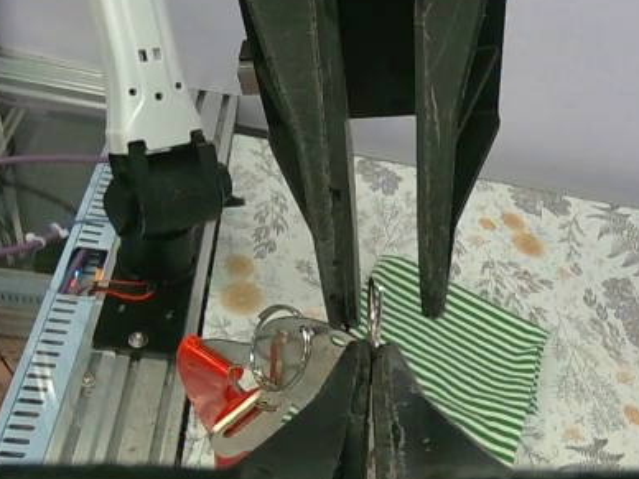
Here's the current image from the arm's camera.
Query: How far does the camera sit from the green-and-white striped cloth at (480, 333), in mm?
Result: 615 millimetres.
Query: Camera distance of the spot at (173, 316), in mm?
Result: 570 millimetres.
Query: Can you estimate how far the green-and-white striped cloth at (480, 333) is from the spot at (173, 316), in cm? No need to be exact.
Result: 29 centimetres.
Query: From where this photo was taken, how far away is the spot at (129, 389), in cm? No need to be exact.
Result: 52 centimetres.
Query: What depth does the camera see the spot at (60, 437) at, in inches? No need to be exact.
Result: 19 inches.
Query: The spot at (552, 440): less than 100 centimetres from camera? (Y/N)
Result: Y.
